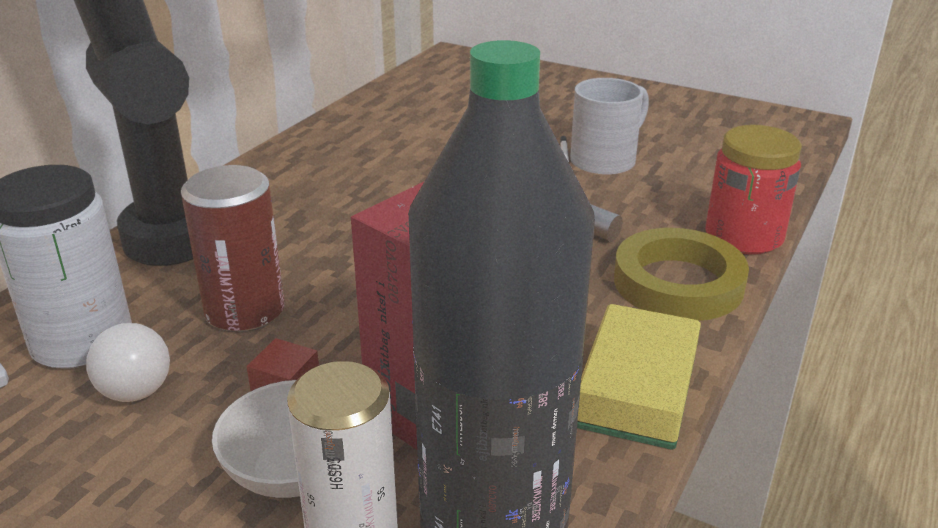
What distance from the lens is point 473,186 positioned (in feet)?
1.286

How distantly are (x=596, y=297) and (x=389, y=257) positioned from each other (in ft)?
0.915

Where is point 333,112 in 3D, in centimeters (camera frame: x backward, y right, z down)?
(-111.9, -16.8, -18.7)

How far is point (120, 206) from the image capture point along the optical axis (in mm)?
1035

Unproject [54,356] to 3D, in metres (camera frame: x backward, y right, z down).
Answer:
(-0.683, -0.312, 0.069)

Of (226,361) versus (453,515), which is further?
(226,361)

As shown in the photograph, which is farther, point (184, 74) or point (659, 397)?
point (184, 74)

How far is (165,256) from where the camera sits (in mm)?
812

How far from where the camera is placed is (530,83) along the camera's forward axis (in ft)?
1.257

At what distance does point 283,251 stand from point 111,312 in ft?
0.620

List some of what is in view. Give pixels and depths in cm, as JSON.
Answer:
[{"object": "ball", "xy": [127, 362], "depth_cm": 63.2}, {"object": "sponge", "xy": [638, 376], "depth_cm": 63.4}]

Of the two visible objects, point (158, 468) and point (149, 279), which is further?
point (149, 279)

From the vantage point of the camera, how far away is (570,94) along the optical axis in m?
1.171

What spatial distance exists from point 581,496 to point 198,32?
75.4 cm

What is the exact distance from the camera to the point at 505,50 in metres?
0.387

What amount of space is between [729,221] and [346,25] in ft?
2.369

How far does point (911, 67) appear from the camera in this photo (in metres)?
3.411

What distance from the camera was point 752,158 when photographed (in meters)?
0.788
